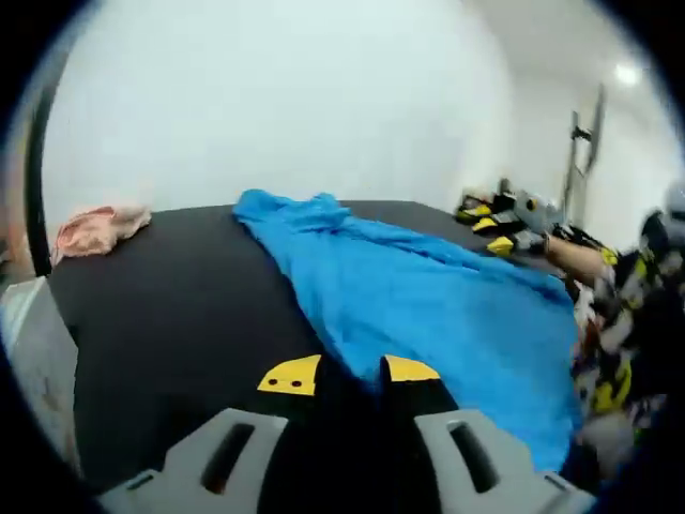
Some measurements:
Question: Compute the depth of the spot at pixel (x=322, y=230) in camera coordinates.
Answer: Depth: 349 millimetres.

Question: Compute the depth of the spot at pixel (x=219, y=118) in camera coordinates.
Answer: Depth: 395 millimetres.

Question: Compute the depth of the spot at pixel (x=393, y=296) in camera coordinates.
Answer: Depth: 216 millimetres.

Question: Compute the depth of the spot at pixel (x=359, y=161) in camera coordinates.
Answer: Depth: 709 millimetres.

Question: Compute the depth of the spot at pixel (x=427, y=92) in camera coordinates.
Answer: Depth: 746 millimetres.

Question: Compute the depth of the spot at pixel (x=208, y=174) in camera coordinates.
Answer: Depth: 442 millimetres.

